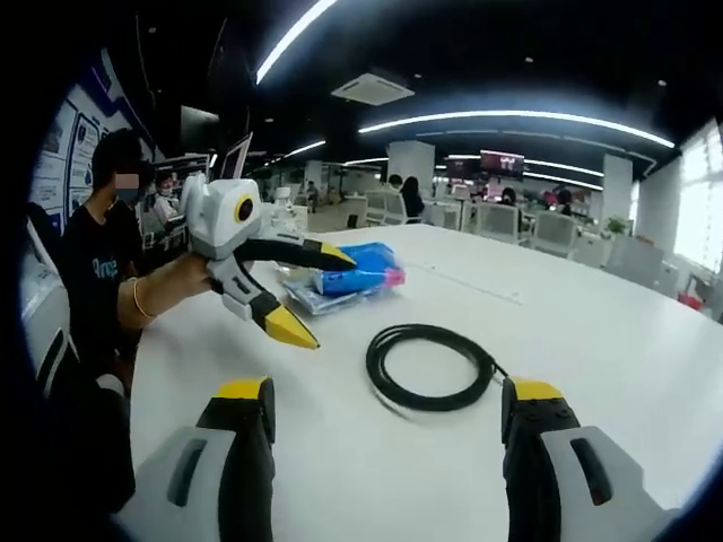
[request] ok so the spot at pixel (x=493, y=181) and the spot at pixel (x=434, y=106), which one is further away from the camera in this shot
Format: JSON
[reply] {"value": "spot at pixel (x=434, y=106)"}
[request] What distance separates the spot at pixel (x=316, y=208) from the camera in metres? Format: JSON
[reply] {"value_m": 4.94}
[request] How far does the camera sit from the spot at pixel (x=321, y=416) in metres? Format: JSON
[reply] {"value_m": 0.17}
